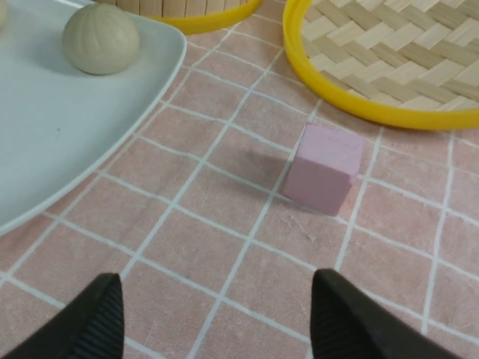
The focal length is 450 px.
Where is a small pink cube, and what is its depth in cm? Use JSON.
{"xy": [326, 162], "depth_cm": 24.5}
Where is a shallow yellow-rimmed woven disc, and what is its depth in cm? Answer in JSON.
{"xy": [399, 59], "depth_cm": 36.5}
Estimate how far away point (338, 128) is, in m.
0.32
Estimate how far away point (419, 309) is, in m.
0.23
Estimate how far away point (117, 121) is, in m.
0.29
